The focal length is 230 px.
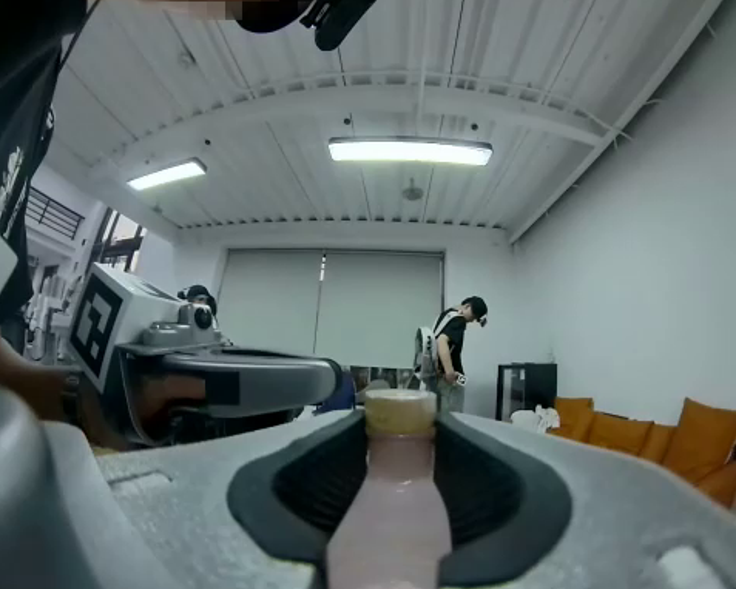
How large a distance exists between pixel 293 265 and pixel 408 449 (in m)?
3.817

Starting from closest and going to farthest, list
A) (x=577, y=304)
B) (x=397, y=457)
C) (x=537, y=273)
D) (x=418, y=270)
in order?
(x=397, y=457), (x=577, y=304), (x=537, y=273), (x=418, y=270)

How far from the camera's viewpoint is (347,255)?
3.587 meters

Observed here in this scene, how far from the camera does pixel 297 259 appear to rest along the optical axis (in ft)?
12.107

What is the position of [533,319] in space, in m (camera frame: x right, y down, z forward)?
(2.148, 0.328, 2.593)

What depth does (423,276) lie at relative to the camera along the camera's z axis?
11.033 ft

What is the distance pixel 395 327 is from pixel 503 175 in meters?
2.367

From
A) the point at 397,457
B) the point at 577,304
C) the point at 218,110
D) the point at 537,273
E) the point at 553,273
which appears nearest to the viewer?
the point at 397,457

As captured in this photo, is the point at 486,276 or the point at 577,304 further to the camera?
the point at 486,276

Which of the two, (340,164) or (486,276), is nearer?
(340,164)

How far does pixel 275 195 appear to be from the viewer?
9.678ft

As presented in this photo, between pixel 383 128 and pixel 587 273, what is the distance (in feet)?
7.677

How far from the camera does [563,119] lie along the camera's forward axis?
118.7 cm

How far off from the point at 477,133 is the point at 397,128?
0.714 meters

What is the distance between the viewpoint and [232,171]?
2.489m

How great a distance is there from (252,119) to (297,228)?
205.5 cm

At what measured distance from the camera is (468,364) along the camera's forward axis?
2820 millimetres

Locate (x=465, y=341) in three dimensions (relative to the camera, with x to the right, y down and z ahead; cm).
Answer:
(129.0, 63.0, 289.5)

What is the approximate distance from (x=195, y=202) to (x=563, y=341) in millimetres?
5299

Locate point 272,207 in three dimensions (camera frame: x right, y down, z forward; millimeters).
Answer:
(-1422, -1281, 3248)

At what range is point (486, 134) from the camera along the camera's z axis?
5.513 ft

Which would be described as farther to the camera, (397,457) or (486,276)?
(486,276)

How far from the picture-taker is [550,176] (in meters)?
1.914
